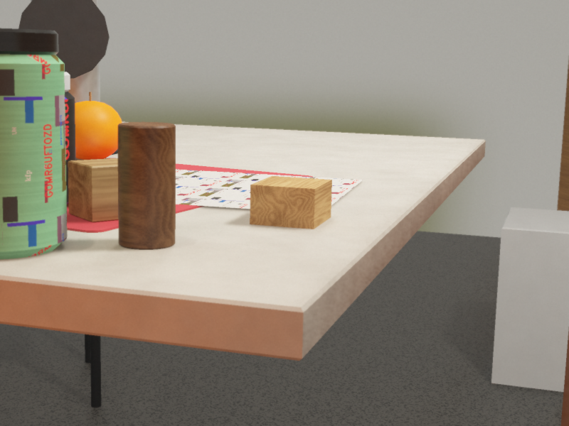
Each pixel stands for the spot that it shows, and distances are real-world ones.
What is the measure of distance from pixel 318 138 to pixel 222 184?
529 millimetres

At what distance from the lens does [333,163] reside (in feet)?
3.527

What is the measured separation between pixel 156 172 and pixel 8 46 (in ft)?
0.385

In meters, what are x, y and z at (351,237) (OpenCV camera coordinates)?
(0.047, 0.017, 0.644)

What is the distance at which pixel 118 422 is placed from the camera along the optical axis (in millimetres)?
2459

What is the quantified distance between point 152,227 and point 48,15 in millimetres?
551

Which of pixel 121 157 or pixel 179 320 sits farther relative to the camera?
pixel 121 157

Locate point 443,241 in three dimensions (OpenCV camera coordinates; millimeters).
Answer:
(864, 153, 4987)

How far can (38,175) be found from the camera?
21.68 inches

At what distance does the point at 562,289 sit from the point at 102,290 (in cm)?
240.3

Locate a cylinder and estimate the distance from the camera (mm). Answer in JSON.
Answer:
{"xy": [146, 185], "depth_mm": 580}

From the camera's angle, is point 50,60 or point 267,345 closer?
point 267,345

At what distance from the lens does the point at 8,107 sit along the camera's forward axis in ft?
1.749

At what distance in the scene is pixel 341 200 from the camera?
0.805 m

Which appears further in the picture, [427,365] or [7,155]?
[427,365]

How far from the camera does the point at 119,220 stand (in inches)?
23.35

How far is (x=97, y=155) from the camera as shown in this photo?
1017mm

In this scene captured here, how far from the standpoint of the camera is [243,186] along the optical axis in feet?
2.831
